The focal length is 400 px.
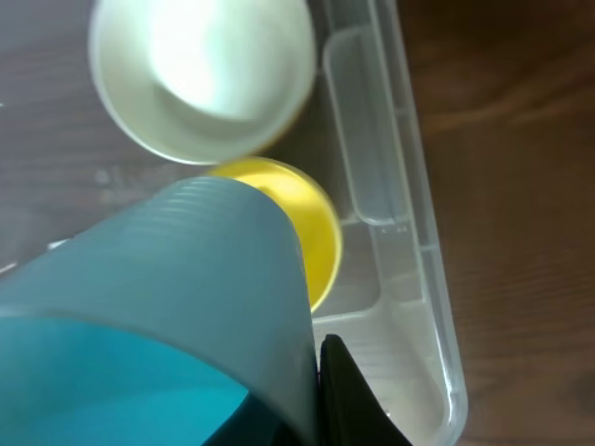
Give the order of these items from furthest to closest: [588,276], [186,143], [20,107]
[20,107] > [588,276] > [186,143]

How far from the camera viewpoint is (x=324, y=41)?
0.27 metres

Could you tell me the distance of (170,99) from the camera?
262 millimetres

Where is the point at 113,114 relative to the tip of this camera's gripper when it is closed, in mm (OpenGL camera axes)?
(-102, 93, -124)

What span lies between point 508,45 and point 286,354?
0.880ft

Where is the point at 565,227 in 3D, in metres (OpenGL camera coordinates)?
(0.182, -0.003, -0.266)

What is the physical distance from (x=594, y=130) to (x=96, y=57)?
30.7 centimetres

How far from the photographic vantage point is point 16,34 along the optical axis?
0.29 m

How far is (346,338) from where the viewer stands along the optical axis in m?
0.29

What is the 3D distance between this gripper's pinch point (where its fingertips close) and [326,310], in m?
0.20

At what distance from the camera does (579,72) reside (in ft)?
0.83

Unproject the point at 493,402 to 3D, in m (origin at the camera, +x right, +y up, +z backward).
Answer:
(0.142, -0.130, -0.286)

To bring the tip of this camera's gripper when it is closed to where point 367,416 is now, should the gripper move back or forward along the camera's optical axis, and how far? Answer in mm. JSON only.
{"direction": "back", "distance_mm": 36}

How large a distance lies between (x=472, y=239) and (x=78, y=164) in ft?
0.94

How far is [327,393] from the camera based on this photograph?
0.07 metres

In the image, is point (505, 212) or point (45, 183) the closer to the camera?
point (505, 212)

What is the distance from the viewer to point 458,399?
289 millimetres

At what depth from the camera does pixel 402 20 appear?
0.861 ft

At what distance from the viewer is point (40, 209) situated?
306 millimetres

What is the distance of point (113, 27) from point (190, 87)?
0.06 m

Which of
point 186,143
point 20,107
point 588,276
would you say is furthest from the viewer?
point 20,107

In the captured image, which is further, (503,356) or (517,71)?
(503,356)

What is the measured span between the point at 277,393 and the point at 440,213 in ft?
0.77

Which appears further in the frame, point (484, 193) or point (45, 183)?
point (45, 183)

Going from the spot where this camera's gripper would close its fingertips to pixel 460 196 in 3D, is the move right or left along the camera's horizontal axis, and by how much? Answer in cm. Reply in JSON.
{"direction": "right", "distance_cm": 10.9}

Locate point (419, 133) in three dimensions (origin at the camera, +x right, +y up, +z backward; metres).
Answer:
(0.083, 0.061, -0.270)

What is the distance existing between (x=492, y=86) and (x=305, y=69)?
0.13 meters
